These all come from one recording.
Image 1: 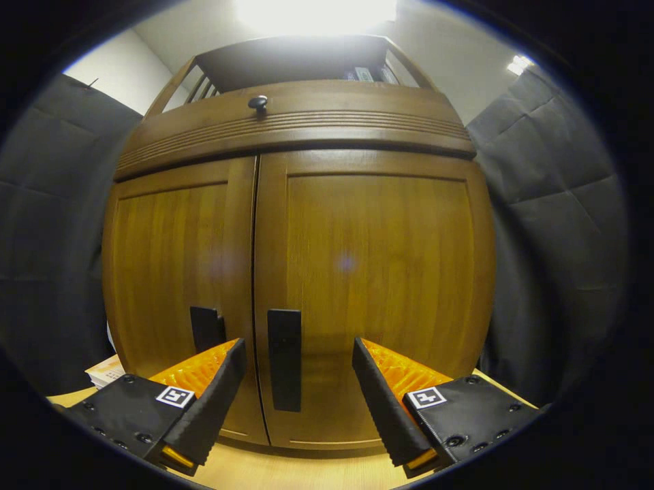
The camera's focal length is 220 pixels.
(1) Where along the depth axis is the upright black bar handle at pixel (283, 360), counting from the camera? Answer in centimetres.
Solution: Roughly 19.0 centimeters.
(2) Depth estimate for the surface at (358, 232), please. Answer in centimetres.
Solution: The camera is 21.6 centimeters from the surface at (358, 232).
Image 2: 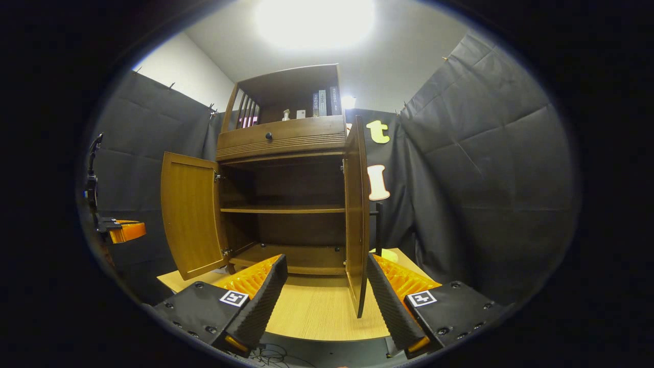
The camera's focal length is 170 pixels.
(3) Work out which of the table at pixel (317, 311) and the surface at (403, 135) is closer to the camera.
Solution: The table at pixel (317, 311) is the nearer one.
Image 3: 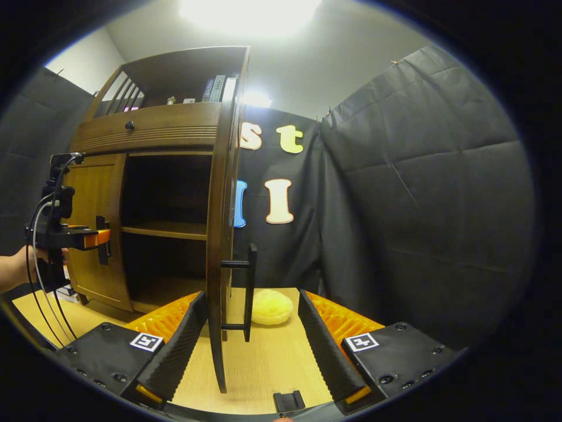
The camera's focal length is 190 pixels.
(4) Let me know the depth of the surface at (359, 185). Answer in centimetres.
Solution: The camera is 87.9 centimeters from the surface at (359, 185).
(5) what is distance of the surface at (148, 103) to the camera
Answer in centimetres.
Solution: 64.9 centimeters, roughly.
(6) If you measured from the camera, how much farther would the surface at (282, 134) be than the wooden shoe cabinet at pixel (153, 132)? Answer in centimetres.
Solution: I'd say 91.0 centimeters.
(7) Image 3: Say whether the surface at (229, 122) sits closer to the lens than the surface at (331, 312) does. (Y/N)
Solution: N.
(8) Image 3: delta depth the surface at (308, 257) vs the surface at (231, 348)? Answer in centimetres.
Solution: The surface at (308, 257) is farther by 77.2 centimeters.
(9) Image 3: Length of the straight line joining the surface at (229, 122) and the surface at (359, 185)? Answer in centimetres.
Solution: My estimate is 86.3 centimeters.
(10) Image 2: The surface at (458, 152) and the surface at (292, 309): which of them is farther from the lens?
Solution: The surface at (458, 152), by depth.
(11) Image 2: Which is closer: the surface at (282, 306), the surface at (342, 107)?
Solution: Looks like the surface at (282, 306).
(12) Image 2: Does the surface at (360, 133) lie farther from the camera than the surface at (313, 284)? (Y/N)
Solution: N.
